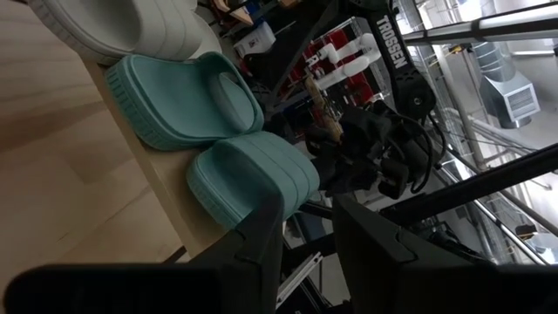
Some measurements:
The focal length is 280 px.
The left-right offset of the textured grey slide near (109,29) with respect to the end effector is 14 cm to the left.
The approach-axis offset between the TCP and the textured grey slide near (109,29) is 14 cm.
